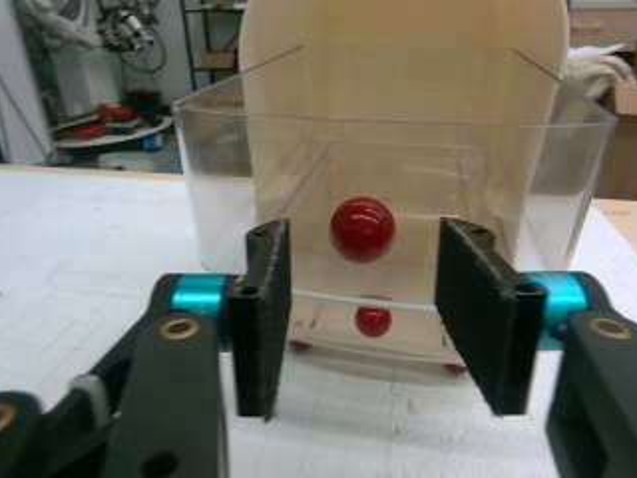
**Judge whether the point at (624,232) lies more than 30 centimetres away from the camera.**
Yes.

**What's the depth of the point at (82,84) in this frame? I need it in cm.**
264.5 centimetres.

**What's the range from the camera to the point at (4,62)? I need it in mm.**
1992 millimetres.

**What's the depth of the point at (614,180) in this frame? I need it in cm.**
187.9 centimetres.

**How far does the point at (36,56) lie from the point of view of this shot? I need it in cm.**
251.6 centimetres.

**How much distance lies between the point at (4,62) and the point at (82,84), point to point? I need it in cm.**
66.6 centimetres.

